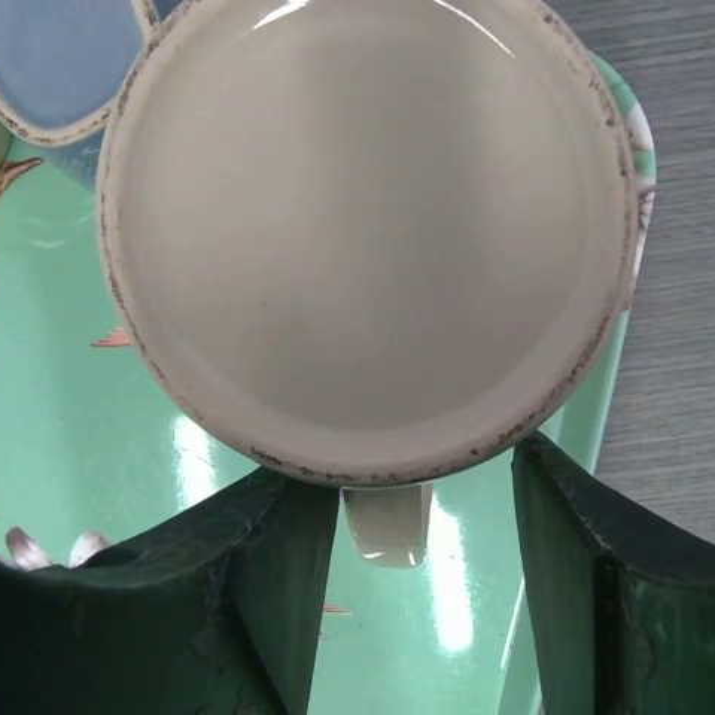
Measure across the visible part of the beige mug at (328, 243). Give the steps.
Physical size ≈ 7.7 cm
Endpoints: (100, 243), (638, 243)
Size in the image = 638 - 100 = 538 px
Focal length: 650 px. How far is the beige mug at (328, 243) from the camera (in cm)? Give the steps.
Distance = focal length * physical size / size in the image = 650 * 7.7 / 538 = 9.3 cm
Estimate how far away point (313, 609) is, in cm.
12.2
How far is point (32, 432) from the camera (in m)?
0.24
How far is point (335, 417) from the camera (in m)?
0.10
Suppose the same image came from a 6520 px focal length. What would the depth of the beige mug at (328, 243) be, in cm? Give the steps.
Distance = focal length * physical size / size in the image = 6520 * 7.7 / 538 = 93.3 cm
